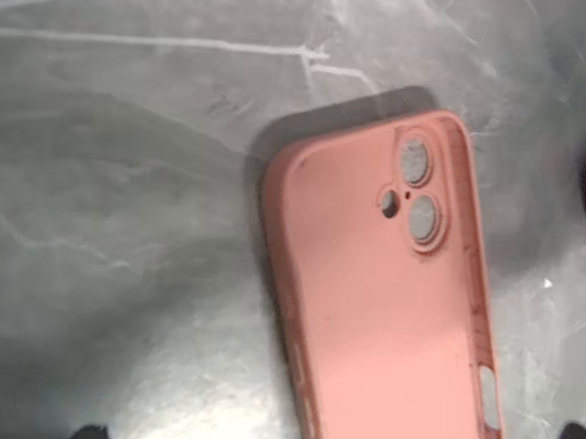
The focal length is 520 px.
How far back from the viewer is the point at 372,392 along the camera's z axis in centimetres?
16.0

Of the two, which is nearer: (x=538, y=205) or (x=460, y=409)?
(x=460, y=409)

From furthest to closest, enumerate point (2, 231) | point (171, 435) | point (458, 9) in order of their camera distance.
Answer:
point (458, 9), point (171, 435), point (2, 231)

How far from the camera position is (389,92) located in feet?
0.51

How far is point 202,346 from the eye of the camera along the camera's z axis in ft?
0.41

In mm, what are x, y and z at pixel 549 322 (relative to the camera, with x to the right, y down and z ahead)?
(112, 41, 223)

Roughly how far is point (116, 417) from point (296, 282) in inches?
1.84

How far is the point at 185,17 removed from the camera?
11.6cm

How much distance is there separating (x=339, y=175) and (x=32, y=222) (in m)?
0.07

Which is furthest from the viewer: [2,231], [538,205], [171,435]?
[538,205]

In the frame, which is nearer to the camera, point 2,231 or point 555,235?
point 2,231

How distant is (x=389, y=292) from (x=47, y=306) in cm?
9.3

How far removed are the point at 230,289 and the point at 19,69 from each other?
0.06 metres

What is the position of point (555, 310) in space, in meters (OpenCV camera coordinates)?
(0.116, 0.037, 0.226)

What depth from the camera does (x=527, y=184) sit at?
0.676 feet

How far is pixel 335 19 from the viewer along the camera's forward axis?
0.465 feet

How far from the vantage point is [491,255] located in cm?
19.5

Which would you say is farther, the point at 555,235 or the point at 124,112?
the point at 555,235

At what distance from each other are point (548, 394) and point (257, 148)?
175 mm

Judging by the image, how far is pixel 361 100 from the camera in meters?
0.15

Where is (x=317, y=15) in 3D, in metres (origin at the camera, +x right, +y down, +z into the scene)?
(0.007, -0.053, 0.138)

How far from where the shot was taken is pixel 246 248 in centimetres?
13.1

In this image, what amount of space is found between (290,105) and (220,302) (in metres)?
0.05
